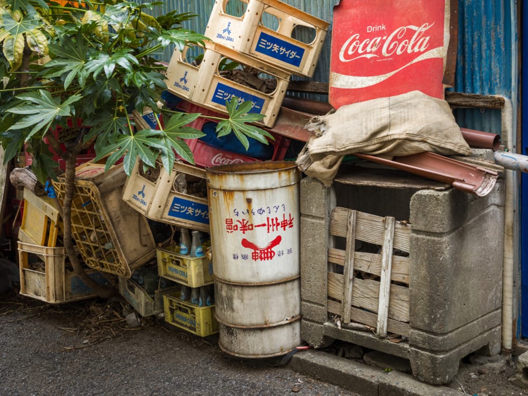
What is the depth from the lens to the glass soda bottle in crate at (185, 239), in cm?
557.4
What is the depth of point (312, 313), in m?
5.016
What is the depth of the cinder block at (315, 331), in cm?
505.1
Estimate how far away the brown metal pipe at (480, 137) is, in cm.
439.8
